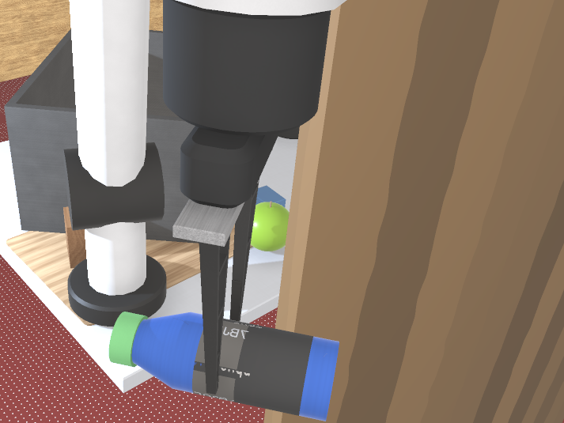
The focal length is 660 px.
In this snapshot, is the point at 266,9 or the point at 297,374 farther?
the point at 297,374

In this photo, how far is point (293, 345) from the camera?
36.2 centimetres

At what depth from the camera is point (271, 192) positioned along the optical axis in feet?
3.807

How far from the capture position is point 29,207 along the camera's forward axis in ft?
3.425

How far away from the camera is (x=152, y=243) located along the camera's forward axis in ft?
3.513

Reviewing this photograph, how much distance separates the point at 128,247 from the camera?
2.861 ft

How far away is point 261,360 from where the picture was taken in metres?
0.356

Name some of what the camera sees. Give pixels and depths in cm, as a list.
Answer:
- bottle (244, 361): 35.7 cm

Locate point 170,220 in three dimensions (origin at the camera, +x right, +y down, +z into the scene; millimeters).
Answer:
(-180, 14, 1059)

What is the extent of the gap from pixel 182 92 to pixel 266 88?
36mm

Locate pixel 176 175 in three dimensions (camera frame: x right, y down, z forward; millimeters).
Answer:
(-164, -55, 1014)

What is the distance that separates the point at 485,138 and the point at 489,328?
368 millimetres

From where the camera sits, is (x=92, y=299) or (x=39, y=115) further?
(x=39, y=115)

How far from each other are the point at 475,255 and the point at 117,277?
471 millimetres

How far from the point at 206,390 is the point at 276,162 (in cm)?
101.3

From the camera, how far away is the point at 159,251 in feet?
3.467

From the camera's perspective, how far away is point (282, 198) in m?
1.148

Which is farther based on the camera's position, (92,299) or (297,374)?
(92,299)
